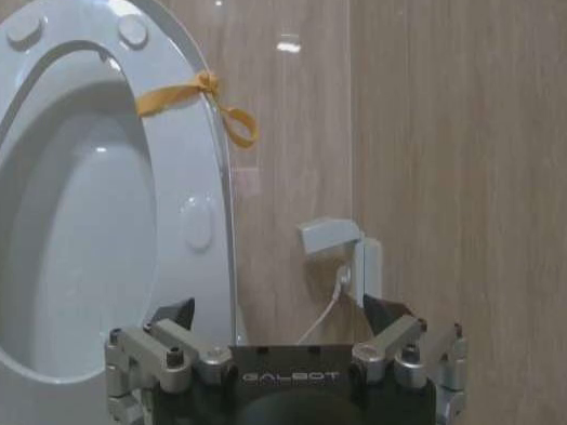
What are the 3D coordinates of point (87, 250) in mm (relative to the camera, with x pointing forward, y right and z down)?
(460, -264, 38)

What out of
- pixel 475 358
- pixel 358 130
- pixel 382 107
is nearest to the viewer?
pixel 475 358

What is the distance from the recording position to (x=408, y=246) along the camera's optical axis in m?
0.634

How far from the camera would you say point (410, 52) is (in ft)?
2.010

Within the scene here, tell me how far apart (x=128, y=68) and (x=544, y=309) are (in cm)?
51.0

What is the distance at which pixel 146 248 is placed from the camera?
471mm

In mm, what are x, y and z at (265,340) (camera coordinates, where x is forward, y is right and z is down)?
(784, -40, 211)

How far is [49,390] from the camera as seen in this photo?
0.368 metres

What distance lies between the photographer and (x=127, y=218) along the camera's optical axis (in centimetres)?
47.3

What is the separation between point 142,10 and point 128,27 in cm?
7.0

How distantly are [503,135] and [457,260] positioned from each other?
14.7 cm

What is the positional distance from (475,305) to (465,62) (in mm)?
241

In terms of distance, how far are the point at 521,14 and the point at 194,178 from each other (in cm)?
38.7

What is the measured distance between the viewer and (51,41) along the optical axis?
421 millimetres

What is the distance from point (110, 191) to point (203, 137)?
6.18 inches

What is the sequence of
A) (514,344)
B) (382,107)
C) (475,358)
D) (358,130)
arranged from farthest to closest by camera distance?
(358,130), (382,107), (475,358), (514,344)

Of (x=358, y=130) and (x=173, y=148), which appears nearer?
(x=173, y=148)

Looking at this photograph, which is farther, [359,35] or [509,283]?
[359,35]

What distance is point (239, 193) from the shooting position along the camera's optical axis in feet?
2.557

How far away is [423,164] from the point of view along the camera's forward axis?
58.0 centimetres

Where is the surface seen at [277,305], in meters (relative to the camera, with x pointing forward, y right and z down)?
(0.789, -0.014, 0.154)

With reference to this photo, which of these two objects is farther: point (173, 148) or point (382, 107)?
point (382, 107)

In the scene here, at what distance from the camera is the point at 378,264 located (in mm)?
692
